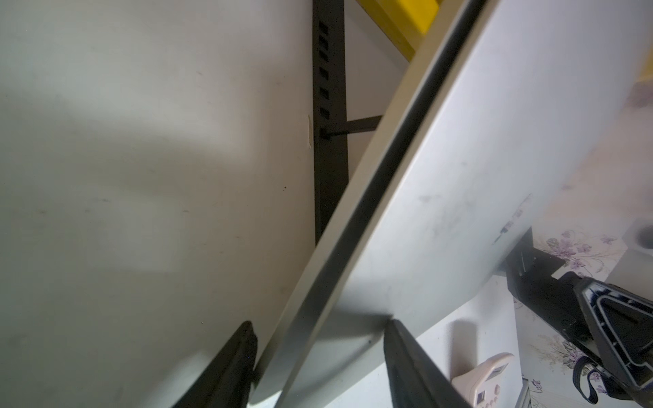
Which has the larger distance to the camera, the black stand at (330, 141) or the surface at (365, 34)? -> surface at (365, 34)
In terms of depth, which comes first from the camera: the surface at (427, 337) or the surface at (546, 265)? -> surface at (427, 337)
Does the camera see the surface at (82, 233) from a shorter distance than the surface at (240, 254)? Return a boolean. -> True
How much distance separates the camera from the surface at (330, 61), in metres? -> 0.163
